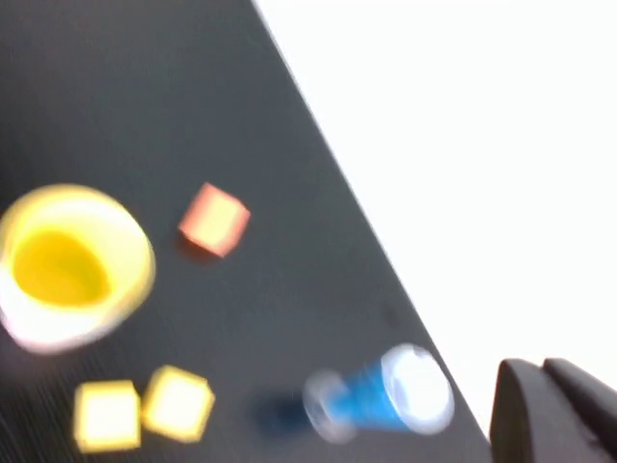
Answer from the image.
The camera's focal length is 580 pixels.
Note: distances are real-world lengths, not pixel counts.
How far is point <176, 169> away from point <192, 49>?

13.5cm

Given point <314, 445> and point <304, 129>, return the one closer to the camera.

point <314, 445>

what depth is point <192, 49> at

58.7cm

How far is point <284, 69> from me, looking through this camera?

64.1cm

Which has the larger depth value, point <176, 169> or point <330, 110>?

point <330, 110>

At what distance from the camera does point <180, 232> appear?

51.9cm

